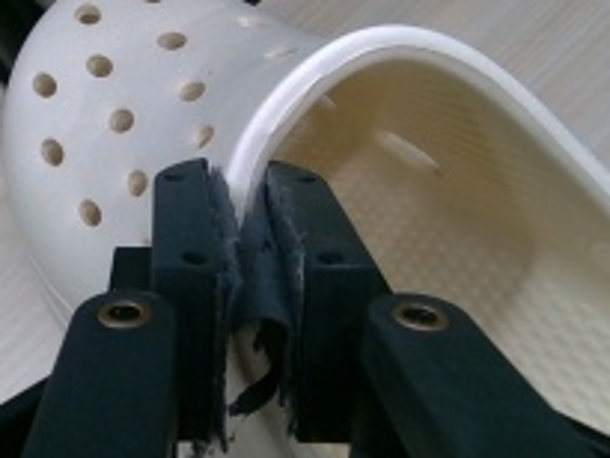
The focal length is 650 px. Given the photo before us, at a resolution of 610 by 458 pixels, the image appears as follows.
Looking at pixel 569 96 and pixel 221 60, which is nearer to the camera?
pixel 221 60

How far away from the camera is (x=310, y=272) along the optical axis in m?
0.079

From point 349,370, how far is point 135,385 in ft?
0.100

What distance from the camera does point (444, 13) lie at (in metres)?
0.256

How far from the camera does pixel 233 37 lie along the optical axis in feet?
0.584

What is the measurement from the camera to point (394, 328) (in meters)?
0.073

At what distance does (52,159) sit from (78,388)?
0.124m

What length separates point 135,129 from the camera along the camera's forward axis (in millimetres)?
165

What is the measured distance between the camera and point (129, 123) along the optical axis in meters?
0.171

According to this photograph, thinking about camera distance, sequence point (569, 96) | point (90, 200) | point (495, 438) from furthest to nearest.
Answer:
point (569, 96) → point (90, 200) → point (495, 438)

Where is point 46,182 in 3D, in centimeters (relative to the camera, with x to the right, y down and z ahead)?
(-6.9, -1.2, 16.3)

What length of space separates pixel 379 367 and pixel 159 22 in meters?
0.142

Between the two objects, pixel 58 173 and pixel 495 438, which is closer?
pixel 495 438

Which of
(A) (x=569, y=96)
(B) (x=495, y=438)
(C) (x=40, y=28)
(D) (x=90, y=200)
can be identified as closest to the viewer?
(B) (x=495, y=438)

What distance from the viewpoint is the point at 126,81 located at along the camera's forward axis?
0.171 meters

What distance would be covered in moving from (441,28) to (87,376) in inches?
8.79

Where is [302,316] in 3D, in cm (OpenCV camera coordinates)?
(-0.1, 1.1, 8.0)

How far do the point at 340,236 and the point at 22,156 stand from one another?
4.59 inches

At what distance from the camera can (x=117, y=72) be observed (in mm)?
173

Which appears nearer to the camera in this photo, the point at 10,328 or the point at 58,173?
the point at 58,173

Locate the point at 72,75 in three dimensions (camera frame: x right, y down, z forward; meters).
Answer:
(-0.066, -0.043, 0.173)

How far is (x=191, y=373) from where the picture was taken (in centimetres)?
7.9
